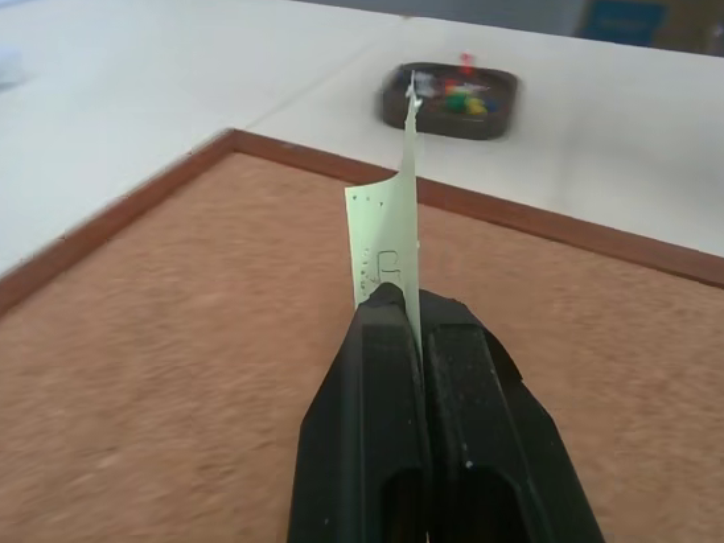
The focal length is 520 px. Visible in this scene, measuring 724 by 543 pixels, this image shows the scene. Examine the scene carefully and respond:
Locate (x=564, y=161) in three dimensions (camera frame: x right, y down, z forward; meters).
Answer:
(0.114, -0.062, 0.291)

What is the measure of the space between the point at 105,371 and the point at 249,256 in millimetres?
70

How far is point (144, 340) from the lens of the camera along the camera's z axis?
0.18 metres

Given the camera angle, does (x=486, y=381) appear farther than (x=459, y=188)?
No

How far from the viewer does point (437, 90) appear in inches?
12.61

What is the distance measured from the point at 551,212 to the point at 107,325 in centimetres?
18.7

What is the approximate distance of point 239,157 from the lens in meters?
0.28

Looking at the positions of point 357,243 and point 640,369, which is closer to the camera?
point 357,243

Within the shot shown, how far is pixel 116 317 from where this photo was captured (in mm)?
187

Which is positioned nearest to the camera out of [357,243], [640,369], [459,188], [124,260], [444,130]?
[357,243]

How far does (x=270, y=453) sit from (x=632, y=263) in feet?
0.52

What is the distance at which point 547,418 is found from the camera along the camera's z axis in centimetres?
6.6

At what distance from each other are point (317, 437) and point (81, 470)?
0.11 metres

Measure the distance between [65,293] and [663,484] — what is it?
208 mm

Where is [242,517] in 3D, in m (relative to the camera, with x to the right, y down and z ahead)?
(-0.031, 0.063, 0.134)

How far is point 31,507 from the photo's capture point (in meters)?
0.14

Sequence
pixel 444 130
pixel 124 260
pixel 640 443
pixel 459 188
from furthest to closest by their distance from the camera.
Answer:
pixel 444 130
pixel 459 188
pixel 124 260
pixel 640 443

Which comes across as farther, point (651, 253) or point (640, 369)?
point (651, 253)

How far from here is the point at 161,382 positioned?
0.17 meters

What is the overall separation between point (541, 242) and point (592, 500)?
0.368ft

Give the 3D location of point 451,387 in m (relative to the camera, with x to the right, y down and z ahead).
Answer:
(0.011, 0.014, 0.064)

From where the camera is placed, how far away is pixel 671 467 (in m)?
0.14

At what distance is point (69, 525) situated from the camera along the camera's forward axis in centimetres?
13.2
